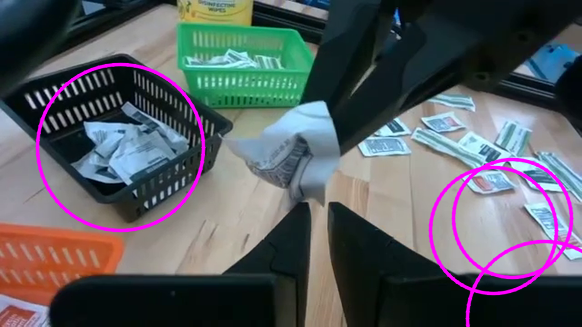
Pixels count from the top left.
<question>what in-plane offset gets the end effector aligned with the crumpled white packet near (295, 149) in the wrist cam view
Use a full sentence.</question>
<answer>Aiming the tool tip at the crumpled white packet near (295, 149) without moving forward requires 9 mm left and 30 mm up.</answer>
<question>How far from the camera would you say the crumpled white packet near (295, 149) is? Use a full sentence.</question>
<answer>The photo places the crumpled white packet near (295, 149) at a depth of 86 mm.</answer>
